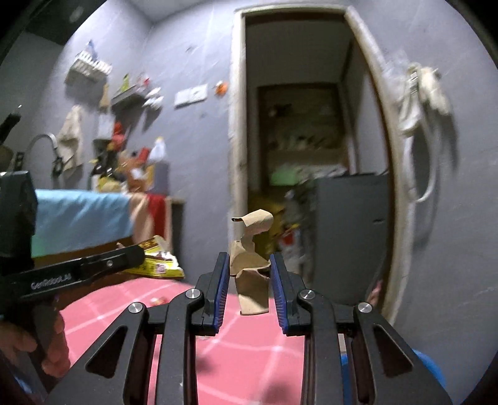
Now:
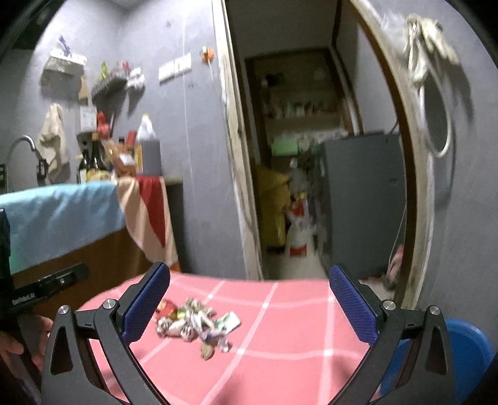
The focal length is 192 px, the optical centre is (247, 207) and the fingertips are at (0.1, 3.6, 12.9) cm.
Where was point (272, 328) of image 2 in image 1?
[240, 328]
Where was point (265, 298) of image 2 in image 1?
[239, 307]
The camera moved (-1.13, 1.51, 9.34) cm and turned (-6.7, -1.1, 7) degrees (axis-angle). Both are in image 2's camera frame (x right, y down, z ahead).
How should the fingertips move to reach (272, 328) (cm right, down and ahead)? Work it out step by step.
Match in image 1: (240, 328)
Lens distortion: too large to triangulate
Depth ≈ 22.2 cm
Right of the camera ≈ 3.5 cm
Down from the camera ≈ 16.5 cm
Offset = (right, down, depth) - fingertips = (3.5, 16.5, 22.2) - (0.1, 3.6, 12.9) = (3.4, 12.9, 9.3) cm
Would the fingertips close on that exact spot? no
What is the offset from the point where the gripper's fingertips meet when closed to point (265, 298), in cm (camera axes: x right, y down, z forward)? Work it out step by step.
Match in image 1: (239, 307)
Lens distortion: too large to triangulate
Depth ≈ 29.9 cm
Right of the camera ≈ 3.0 cm
Down from the camera ≈ 15.5 cm
Offset = (right, down, depth) - fingertips = (3.0, 15.5, 29.9) - (0.1, 3.6, 12.9) = (2.9, 11.9, 17.0) cm
Would the fingertips close on that exact spot? no
